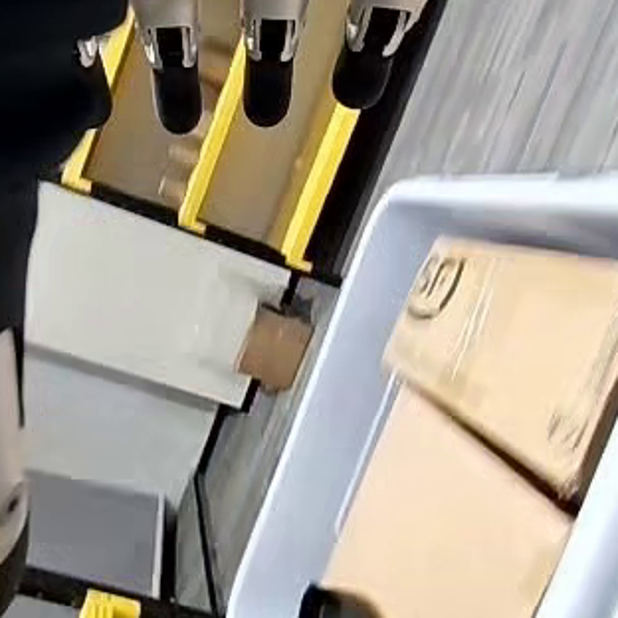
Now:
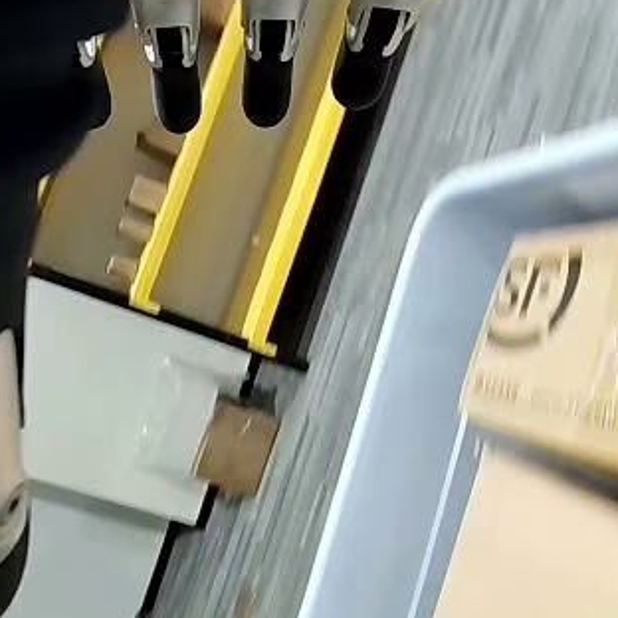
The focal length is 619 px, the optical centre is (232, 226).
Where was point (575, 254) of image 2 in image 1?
[462, 260]
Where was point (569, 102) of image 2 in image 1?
[591, 52]
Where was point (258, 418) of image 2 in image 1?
[294, 325]
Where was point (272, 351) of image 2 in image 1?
[307, 268]
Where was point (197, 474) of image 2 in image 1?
[239, 369]
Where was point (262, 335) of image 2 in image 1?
[299, 253]
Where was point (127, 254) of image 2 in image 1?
[176, 178]
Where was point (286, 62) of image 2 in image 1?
on the gripper
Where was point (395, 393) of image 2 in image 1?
[344, 346]
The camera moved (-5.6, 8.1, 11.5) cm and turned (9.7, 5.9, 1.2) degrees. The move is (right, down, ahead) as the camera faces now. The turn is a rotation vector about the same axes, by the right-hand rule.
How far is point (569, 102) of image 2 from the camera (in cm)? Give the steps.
Match in image 1: (591, 52)
Lens distortion: small
Without the rotation = (591, 52) rotated by (-9.7, -5.9, -1.2) degrees = (498, 161)
Disparity in x = 498 - 569 = -71 px
Pixels from centre = 498 - 232 = 266 px
Depth = (focal length · move right - pixels from centre · move ahead) / disparity = (619 · (-5.6) - 266 · 11.5) / (-71) = (-3466.4 - 3059) / (-71) = -6525.4 / (-71) = 91.9 cm
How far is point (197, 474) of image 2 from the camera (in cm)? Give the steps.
Match in image 1: (239, 369)
Lens distortion: small
Without the rotation = (239, 369) rotated by (-9.7, -5.9, -1.2) degrees = (178, 486)
Disparity in x = 178 - 197 = -19 px
Pixels from centre = 178 - 232 = -54 px
Depth = (focal length · move right - pixels from centre · move ahead) / disparity = (619 · (-5.6) - (-54) · 11.5) / (-19) = (-3466.4 - (-621)) / (-19) = -2845.4 / (-19) = 149.8 cm
